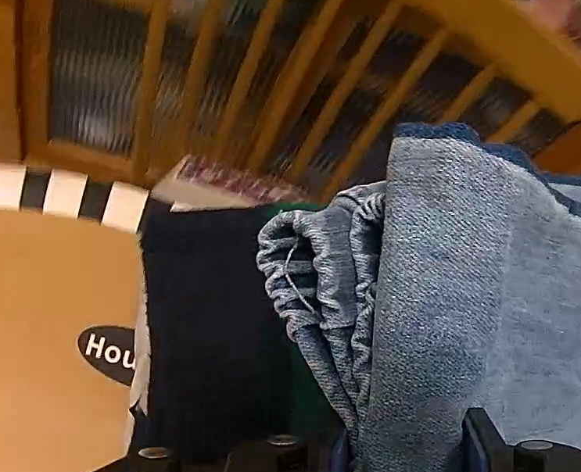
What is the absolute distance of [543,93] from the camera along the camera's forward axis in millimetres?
516

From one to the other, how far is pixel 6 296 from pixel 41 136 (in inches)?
22.66

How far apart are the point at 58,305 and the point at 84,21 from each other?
1.577 feet

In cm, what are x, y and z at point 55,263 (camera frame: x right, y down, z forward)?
(-16.0, 1.6, 37.3)

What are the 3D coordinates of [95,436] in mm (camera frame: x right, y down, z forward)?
(-125, 119, 334)

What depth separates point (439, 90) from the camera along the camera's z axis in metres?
0.634

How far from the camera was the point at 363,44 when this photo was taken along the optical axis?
614mm

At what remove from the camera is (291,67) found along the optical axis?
0.654 metres

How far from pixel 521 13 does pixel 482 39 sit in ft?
0.162

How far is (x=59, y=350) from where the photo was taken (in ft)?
1.153

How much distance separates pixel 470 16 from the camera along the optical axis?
499 millimetres

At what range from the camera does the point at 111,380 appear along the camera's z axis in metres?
0.353

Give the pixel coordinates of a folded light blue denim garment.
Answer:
(529, 312)

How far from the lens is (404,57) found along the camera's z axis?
0.614 m
